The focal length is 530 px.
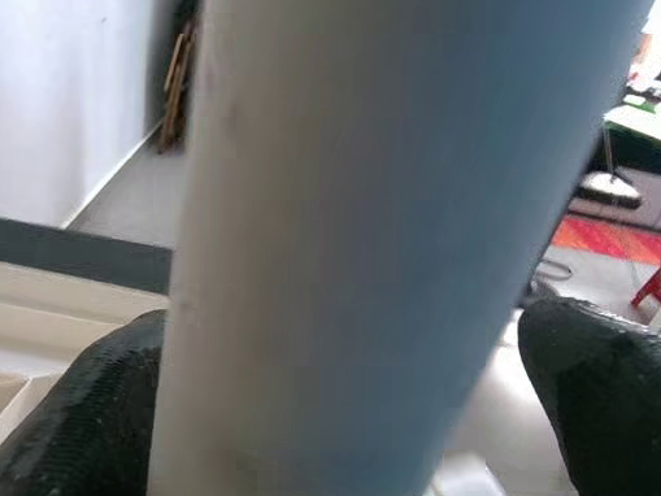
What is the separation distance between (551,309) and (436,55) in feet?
0.200

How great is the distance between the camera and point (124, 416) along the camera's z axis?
2.52 inches

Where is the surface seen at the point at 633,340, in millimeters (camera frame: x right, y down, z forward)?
(42, 13, 73)

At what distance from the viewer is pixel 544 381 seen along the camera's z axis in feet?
0.282

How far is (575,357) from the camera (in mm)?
79

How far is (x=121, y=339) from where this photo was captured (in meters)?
0.075

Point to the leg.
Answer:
(399, 248)

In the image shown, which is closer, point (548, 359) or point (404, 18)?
point (404, 18)

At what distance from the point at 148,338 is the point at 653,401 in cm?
6.7

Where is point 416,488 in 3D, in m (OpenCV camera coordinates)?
(0.010, 0.029, 0.062)

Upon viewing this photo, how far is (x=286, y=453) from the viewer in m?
0.052

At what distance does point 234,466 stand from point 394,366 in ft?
0.064

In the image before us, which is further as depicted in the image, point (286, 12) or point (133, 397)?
point (133, 397)

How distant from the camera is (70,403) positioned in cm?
6.2

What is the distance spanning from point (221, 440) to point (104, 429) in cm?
1.8

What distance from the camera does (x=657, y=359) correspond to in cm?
6.9

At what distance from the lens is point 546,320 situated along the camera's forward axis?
0.089m

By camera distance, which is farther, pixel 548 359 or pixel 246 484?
pixel 548 359
